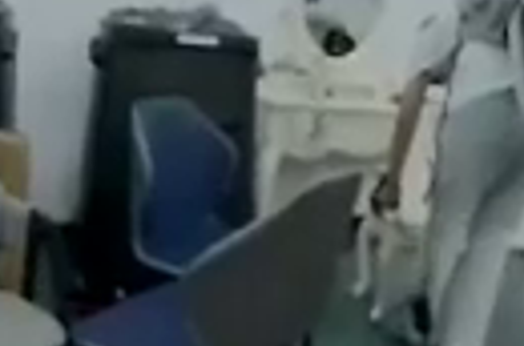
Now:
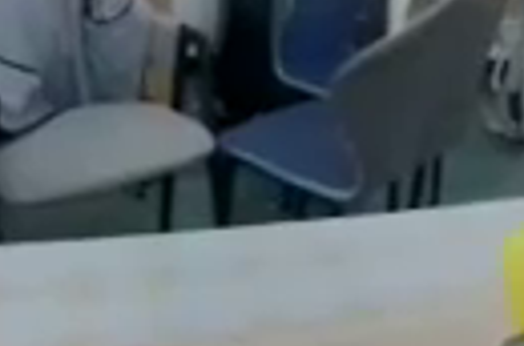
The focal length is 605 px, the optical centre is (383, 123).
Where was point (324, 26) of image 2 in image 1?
[185, 204]
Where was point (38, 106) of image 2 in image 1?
out of view
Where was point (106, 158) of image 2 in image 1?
out of view
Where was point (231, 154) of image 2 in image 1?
out of view
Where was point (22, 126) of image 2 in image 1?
out of view
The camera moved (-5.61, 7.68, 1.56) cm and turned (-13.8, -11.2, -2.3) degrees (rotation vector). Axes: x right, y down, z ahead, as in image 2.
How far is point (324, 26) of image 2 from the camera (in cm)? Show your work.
In image 1: (185, 204)
Lens distortion: too large to triangulate
Depth ≈ 174.1 cm
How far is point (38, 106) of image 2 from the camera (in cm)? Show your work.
In image 1: out of view, so can't triangulate
Depth ≈ 122.7 cm
